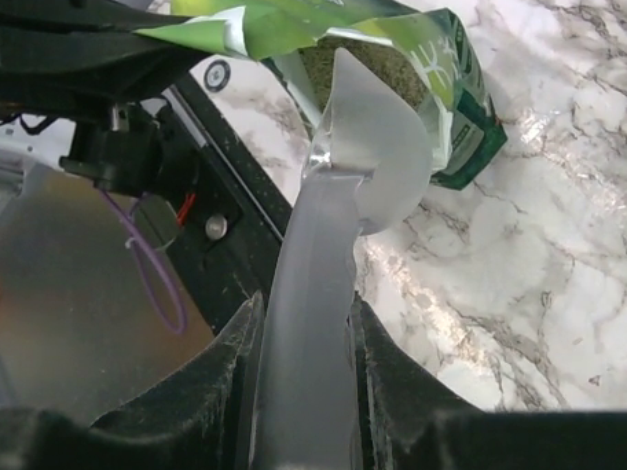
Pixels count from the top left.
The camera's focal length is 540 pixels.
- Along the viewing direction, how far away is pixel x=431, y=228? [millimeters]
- 479 millimetres
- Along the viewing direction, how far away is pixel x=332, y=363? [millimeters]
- 120 millimetres
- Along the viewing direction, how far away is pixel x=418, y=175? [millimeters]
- 199 millimetres
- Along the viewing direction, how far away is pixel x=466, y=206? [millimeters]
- 465 millimetres
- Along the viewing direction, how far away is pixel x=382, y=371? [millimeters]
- 92 millimetres
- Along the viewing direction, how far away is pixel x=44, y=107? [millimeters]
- 295 millimetres
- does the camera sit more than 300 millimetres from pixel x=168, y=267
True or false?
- true
